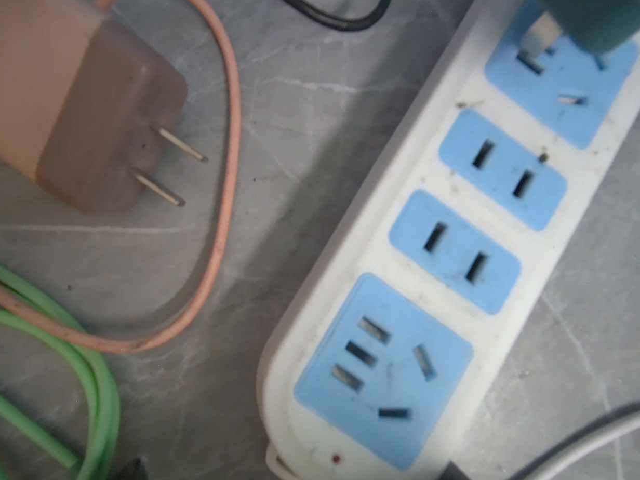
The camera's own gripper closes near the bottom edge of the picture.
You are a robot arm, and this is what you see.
**To get the tool pointing straight at the pink plug at pixel (x=58, y=97), which way do I go and by how much? (Unit: m)**
Left: 0.054 m, up: 0.087 m.

**Project the fingertip-to-pink plug at pixel (x=58, y=97) vector onto the approach axis: how long is it? (Unit: m)**
Approx. 0.027 m.

